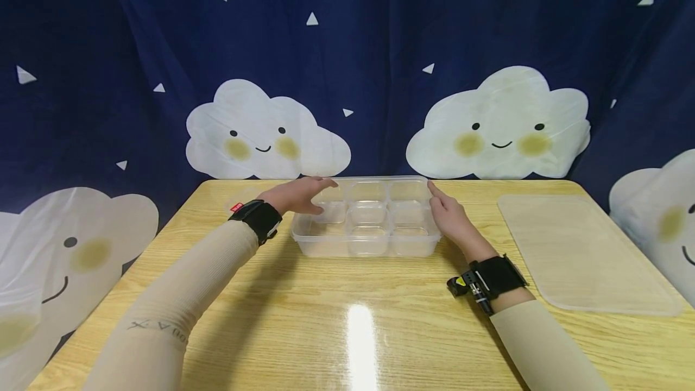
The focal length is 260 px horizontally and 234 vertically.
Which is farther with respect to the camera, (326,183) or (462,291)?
(326,183)

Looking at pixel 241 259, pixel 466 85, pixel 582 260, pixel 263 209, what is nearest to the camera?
pixel 241 259

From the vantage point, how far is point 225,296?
47.4 centimetres

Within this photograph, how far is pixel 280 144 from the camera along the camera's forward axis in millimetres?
684

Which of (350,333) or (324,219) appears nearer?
(350,333)

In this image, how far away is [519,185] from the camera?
642 millimetres

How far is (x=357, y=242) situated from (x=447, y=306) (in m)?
0.20

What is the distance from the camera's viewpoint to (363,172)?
0.69m

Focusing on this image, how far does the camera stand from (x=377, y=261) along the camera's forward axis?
19.94 inches

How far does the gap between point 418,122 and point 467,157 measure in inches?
6.45

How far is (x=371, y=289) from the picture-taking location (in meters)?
0.46

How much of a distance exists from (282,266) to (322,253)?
8.3 centimetres

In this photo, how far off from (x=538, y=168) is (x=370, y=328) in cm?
58.9

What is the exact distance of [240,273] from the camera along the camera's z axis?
0.51 metres

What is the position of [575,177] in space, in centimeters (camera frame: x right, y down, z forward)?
(56.2, -4.9, 63.3)

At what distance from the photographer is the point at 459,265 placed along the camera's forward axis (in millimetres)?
482

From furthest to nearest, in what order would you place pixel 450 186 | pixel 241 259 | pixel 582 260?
pixel 450 186 > pixel 582 260 > pixel 241 259

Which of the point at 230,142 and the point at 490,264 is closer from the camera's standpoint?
the point at 490,264

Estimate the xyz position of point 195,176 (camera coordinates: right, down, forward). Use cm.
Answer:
(-42.2, -6.0, 73.8)

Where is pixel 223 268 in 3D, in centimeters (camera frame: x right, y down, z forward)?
(-14.9, 10.1, 32.0)

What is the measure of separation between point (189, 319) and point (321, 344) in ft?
0.68

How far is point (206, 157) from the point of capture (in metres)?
0.73

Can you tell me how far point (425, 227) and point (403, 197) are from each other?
4.25 inches
